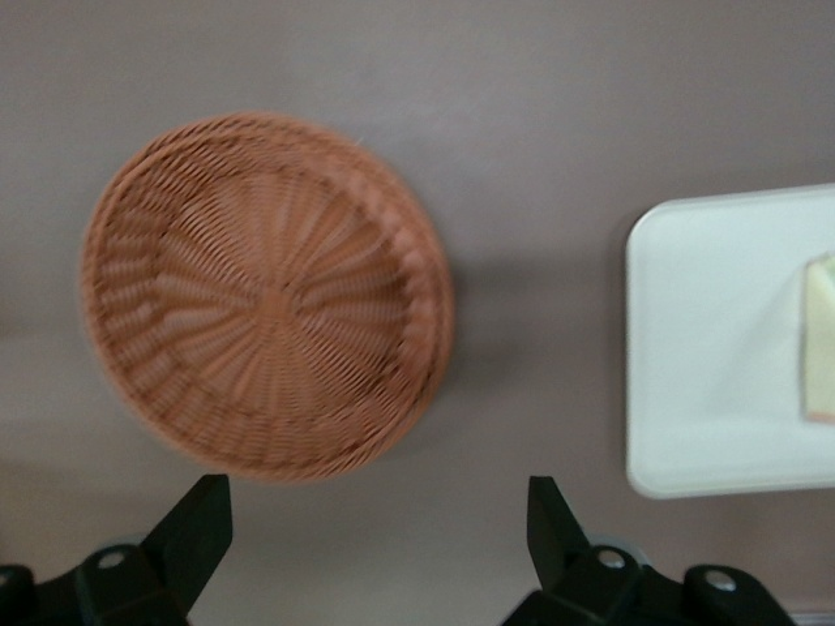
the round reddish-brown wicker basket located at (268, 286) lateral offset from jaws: left by 115 millimeters
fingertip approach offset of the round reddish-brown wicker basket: 274 millimeters
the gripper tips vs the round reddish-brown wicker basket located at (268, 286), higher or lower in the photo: lower
